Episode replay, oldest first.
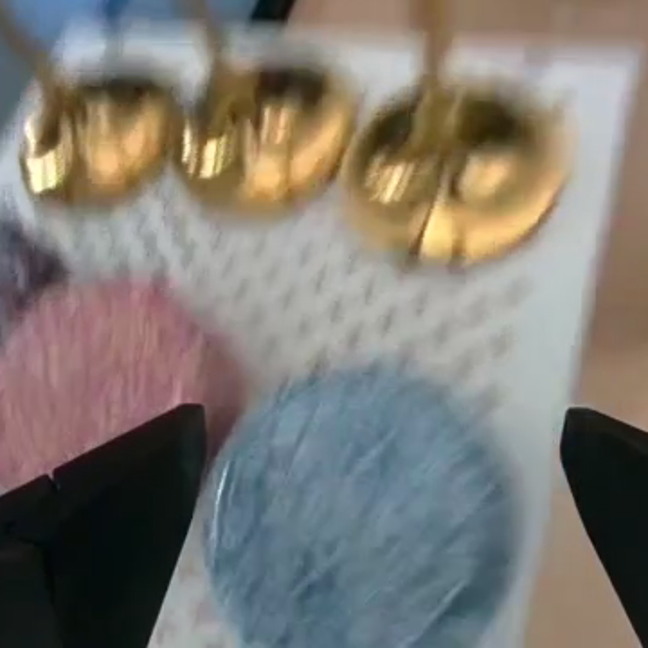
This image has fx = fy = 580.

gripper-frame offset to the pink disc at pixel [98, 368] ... Left: 64 mm, up: 1 mm, forward: 27 mm
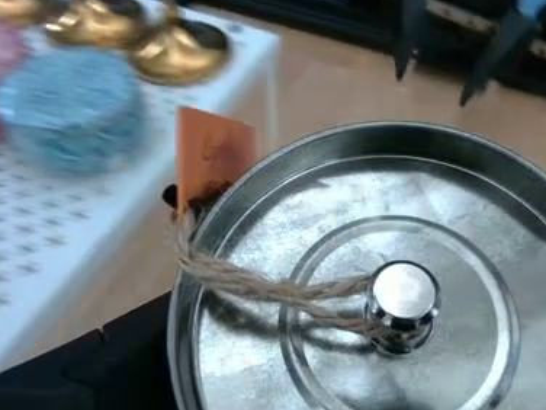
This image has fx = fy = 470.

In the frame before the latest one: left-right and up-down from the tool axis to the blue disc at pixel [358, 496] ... Left: 4 mm, down: 13 mm
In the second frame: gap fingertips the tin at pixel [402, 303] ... 34 mm
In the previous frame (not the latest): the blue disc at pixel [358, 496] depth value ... 111 mm
